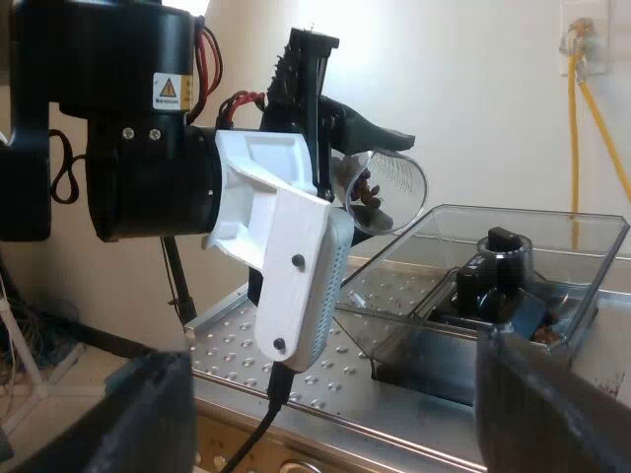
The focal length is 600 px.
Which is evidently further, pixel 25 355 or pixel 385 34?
pixel 25 355

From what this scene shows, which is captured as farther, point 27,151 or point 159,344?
point 159,344

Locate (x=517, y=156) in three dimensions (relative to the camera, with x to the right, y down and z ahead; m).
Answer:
(0.363, -0.172, 1.137)

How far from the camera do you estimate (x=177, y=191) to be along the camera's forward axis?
30.0 centimetres

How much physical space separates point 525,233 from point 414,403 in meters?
0.16

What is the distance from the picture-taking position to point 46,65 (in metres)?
0.27

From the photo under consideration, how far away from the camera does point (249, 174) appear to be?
0.923 feet

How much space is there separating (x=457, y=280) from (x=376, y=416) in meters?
0.10

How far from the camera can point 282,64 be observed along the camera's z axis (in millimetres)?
333

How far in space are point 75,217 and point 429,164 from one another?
1630 millimetres

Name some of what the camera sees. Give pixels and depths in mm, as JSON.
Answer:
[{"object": "bean hopper", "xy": [591, 232], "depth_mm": 419}]

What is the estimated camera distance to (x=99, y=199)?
295mm

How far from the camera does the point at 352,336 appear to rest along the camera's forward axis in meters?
0.37

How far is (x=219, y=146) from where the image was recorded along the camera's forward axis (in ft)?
0.98

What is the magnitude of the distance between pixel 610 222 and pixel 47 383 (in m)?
2.55

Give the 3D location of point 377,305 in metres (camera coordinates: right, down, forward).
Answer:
(0.034, 0.037, 0.387)

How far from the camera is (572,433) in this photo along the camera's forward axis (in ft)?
0.27

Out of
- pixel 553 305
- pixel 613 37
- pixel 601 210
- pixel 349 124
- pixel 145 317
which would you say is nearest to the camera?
pixel 349 124
